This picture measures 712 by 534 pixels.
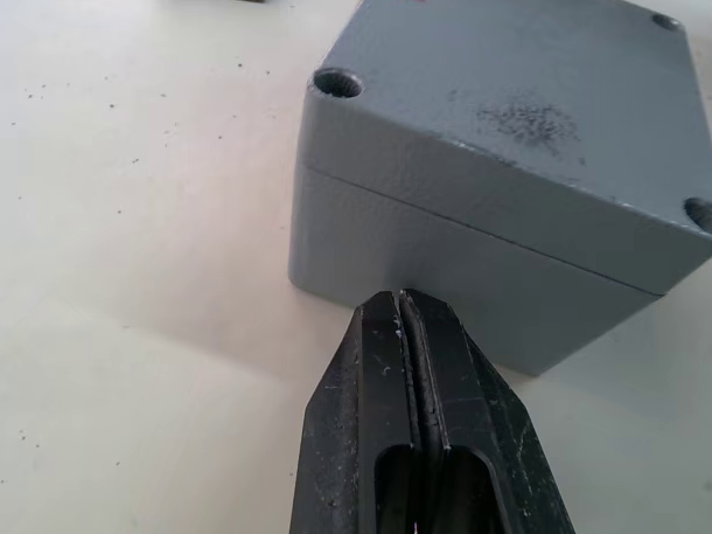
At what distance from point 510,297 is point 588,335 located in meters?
0.019

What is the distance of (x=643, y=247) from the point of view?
7.3cm

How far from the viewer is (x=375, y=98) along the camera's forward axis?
69 mm

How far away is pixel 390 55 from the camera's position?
0.254 ft

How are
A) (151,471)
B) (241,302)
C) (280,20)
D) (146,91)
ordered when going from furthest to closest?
(280,20) > (146,91) > (241,302) > (151,471)

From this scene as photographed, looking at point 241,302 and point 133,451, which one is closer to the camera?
point 133,451

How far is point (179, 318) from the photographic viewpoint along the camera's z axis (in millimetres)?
109

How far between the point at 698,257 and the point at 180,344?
102mm

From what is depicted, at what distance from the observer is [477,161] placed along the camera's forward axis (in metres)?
0.070

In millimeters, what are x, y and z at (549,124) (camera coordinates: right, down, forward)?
(32, -23, 75)

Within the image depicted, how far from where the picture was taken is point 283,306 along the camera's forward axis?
0.115 meters

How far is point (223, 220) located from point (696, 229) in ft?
0.345

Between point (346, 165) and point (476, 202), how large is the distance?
0.89 inches

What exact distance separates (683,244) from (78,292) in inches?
4.83

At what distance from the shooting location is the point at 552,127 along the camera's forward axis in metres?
0.075

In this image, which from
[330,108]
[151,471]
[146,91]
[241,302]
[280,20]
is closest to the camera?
[330,108]

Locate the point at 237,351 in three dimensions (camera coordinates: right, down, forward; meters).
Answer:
(-0.028, 0.020, 0.107)

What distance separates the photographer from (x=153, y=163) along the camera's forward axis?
133 mm

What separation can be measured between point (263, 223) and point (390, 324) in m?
0.061

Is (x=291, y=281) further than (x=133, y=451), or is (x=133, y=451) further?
(x=291, y=281)

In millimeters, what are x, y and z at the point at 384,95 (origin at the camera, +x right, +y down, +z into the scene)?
(4, -26, 70)

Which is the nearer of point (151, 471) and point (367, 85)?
point (367, 85)

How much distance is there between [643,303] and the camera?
0.082 metres
